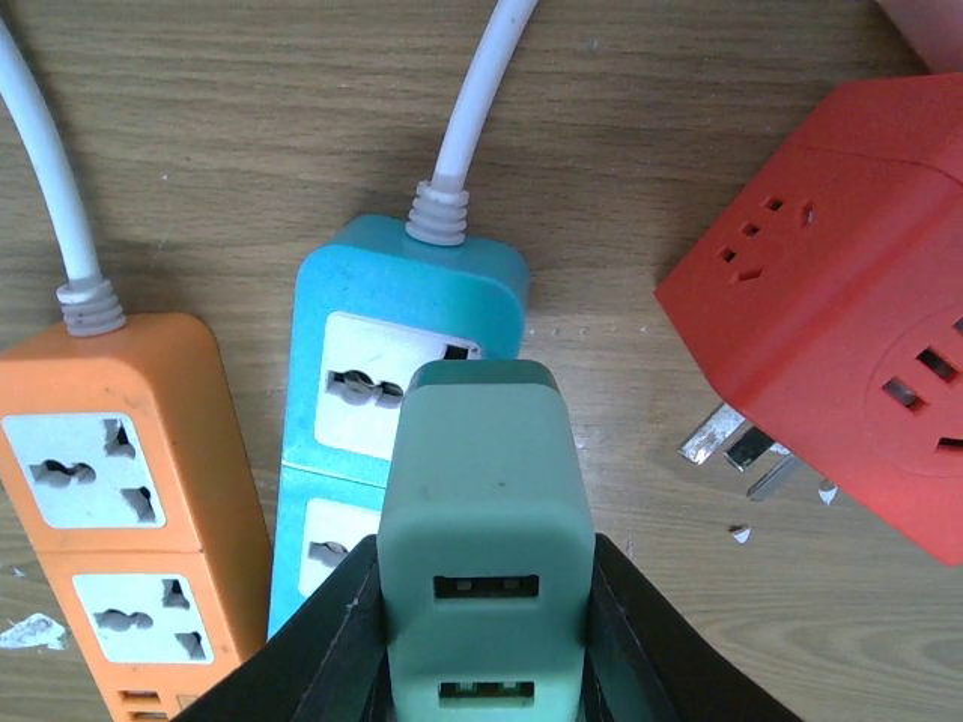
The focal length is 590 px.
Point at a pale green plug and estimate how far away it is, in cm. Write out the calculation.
Pixel: (486, 537)
Edges: (378, 541), (593, 541)
Apparent size = 593 - 378 = 215 px
Physical size ~ 2.5 cm
Depth = focal length * physical size / apparent size = 590 * 2.5 / 215 = 6.9 cm
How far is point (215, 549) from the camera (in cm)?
15.9
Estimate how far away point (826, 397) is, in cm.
9.1
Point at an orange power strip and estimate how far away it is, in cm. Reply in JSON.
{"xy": [125, 470], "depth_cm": 14.4}
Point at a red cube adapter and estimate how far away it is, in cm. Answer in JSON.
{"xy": [814, 304], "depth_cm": 8.7}
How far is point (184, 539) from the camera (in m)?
0.152
